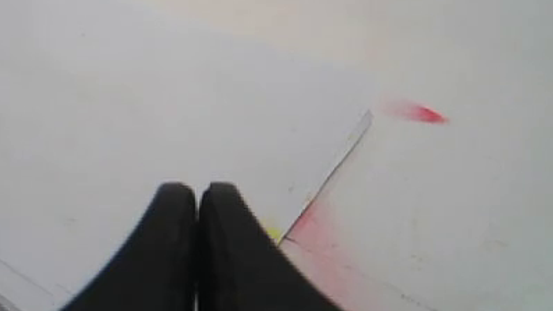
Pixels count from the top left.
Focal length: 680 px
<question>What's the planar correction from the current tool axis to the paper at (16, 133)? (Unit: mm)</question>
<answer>100 millimeters to the left; 100 millimeters down</answer>
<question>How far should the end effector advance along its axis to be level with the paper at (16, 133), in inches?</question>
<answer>10.7 inches</answer>
